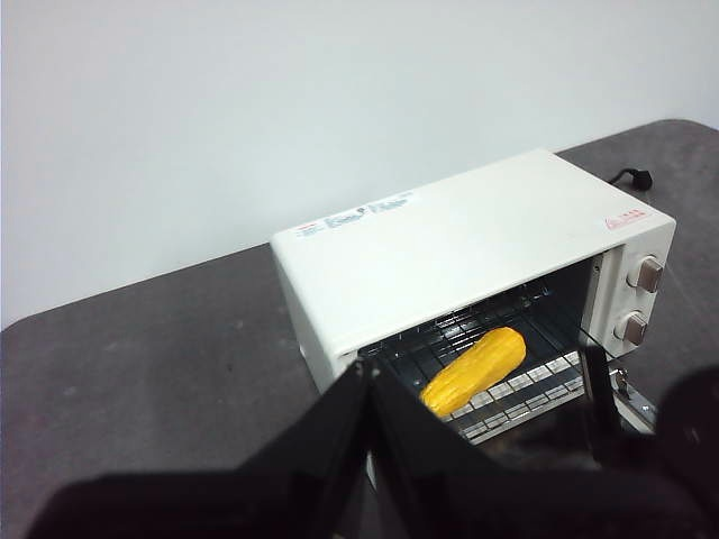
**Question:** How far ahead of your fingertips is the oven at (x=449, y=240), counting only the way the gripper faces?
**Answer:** About 37.5 centimetres.

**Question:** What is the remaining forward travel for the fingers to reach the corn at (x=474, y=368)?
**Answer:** About 31.5 centimetres.

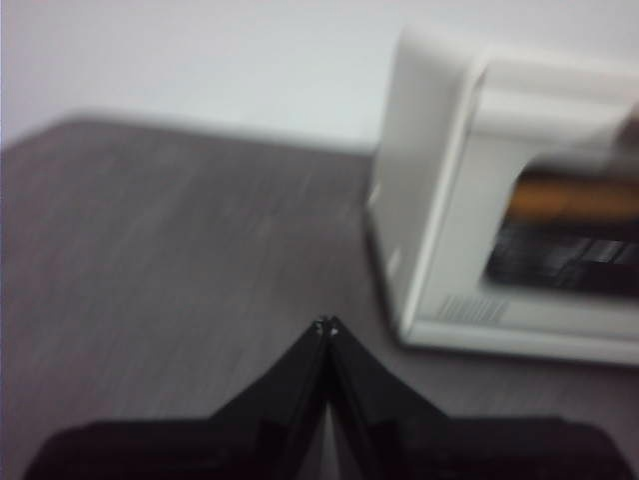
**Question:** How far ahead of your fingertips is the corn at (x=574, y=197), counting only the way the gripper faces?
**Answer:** About 12.4 centimetres.

